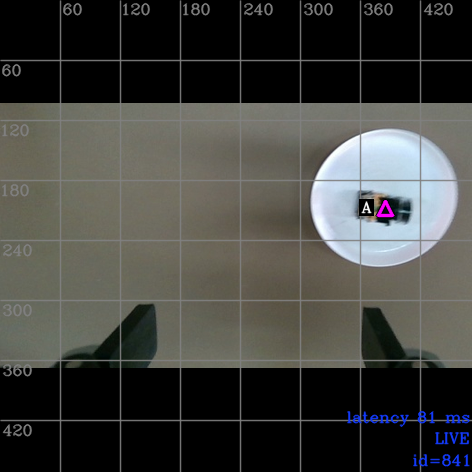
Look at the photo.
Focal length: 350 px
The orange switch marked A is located 0.311 metres from the end effector's fingertips.
